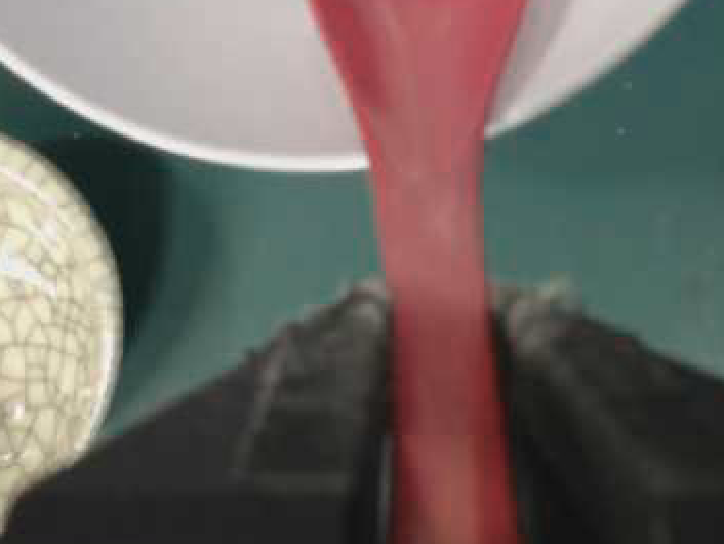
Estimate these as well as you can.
Operator: Distance of the surface at <464, 477> from the lens?
Robot: 5.7 inches
Operator: The surface at <37, 391> — depth?
Robot: 11.6 inches
Operator: Less than 6 inches between the lens and the surface at <236, 308>? (Y/N)
Robot: N
Operator: depth of the surface at <60, 161>
Robot: 11.3 inches
Operator: In this picture, how far from the camera is the surface at <81, 187>?
Robot: 11.3 inches
Operator: How far do you reckon the surface at <585, 255> is from the surface at <81, 187>?
Robot: 4.3 inches
